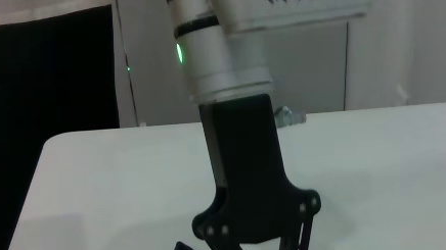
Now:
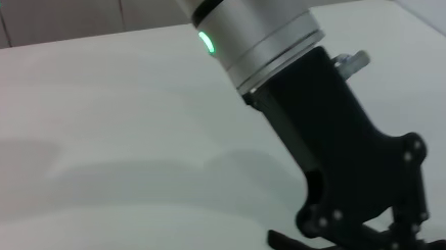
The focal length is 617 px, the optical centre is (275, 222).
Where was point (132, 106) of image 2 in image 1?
hidden
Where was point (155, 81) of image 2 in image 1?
hidden
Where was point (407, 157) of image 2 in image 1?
moved
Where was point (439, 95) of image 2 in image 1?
out of view
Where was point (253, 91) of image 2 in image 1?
moved
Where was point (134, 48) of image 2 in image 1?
hidden
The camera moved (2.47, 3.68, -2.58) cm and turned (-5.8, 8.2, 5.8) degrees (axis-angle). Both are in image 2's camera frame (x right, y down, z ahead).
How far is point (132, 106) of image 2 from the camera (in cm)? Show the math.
In image 1: hidden, so can't triangulate
Depth by eye ≈ 59.8 cm
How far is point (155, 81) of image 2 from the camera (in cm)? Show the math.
In image 1: hidden, so can't triangulate
Depth by eye ≈ 63.9 cm
